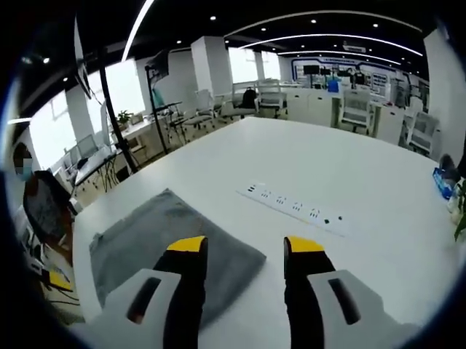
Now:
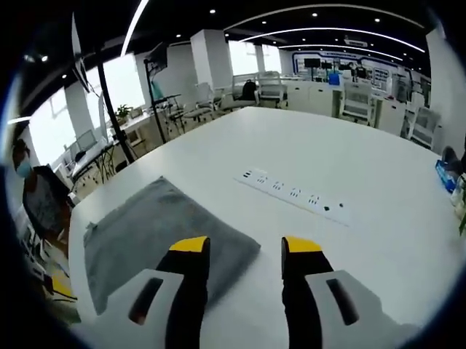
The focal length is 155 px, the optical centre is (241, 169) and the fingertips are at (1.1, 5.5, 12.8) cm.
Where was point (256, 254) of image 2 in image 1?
[262, 265]
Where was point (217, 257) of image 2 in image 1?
[224, 268]
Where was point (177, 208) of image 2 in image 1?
[184, 221]
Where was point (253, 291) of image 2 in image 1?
[258, 303]
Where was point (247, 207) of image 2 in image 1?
[252, 221]
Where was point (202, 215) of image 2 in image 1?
[209, 228]
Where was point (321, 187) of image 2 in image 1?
[321, 197]
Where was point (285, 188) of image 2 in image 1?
[287, 202]
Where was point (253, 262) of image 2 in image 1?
[259, 273]
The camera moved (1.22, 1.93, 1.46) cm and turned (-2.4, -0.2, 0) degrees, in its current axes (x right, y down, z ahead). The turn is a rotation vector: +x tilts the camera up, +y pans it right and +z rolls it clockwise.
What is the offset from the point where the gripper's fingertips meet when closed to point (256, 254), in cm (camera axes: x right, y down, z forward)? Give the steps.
In image 1: (262, 265)
Lens distortion: too large to triangulate
Estimated depth ≈ 20.9 cm
Right of the camera ≈ 2.4 cm
Down from the camera ≈ 12.9 cm
From the fingertips = (right, down, depth) − fingertips = (2.4, 12.9, 20.9) − (1.1, 5.5, 12.8) = (1.3, 7.4, 8.1) cm
Would closing now pinch that exact spot? no
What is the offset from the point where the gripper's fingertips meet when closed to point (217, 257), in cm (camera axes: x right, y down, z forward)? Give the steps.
In image 1: (224, 268)
Lens distortion: too large to triangulate
Estimated depth ≈ 21.2 cm
Right of the camera ≈ -3.7 cm
Down from the camera ≈ 13.8 cm
From the fingertips = (right, down, depth) − fingertips = (-3.7, 13.8, 21.2) − (1.1, 5.5, 12.8) = (-4.8, 8.3, 8.4) cm
Would closing now pinch that exact spot? no
